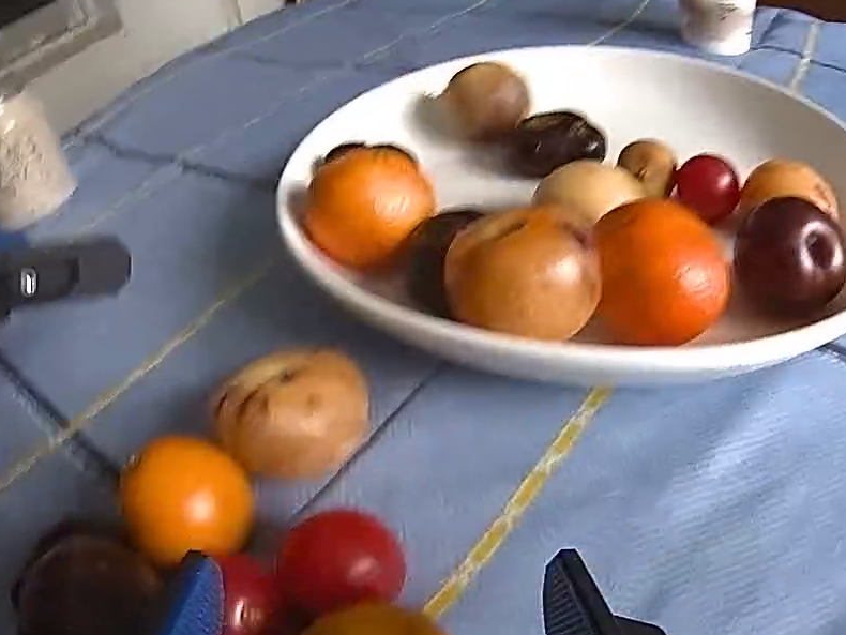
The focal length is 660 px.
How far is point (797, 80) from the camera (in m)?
0.347
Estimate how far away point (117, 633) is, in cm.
12.8
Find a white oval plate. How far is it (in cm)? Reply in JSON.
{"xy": [639, 93], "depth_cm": 30.8}
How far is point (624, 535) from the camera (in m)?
0.166
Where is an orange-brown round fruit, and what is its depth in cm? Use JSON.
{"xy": [372, 195], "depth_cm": 22.0}
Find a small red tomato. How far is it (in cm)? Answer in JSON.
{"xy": [336, 557], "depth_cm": 15.1}
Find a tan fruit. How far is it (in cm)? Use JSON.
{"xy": [527, 267], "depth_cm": 16.3}
